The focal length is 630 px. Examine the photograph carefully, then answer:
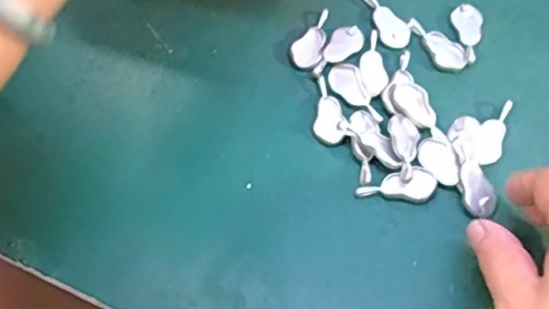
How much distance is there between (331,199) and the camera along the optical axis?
1.088 feet

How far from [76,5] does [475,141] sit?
0.804ft

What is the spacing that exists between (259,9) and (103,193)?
0.480ft

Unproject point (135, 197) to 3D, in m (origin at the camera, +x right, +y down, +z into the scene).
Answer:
(-0.074, 0.023, 0.334)

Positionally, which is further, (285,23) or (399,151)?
(285,23)

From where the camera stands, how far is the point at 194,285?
309 mm

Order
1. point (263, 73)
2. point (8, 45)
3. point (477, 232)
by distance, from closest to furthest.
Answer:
point (8, 45), point (477, 232), point (263, 73)

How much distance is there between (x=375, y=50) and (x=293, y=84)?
0.172 ft

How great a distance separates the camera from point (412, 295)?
0.308 metres

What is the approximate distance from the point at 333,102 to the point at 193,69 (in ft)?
0.282

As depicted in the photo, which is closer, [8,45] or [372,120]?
[8,45]

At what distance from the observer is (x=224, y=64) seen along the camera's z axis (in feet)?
1.226

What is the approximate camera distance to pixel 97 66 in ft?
1.206

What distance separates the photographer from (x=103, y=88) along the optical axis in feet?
1.188

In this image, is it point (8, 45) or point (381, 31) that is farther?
point (381, 31)

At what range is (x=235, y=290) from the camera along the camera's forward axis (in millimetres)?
308

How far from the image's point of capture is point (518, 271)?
0.261 m

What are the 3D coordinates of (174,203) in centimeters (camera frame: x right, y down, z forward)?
(-5.3, 2.6, 33.3)

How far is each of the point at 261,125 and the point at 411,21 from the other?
0.112 meters

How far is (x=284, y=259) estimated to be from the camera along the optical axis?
1.033 feet

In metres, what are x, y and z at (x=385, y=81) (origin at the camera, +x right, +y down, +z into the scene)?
(0.063, -0.041, 0.358)

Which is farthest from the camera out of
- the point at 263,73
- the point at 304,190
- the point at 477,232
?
the point at 263,73

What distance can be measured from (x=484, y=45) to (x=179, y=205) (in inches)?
7.84
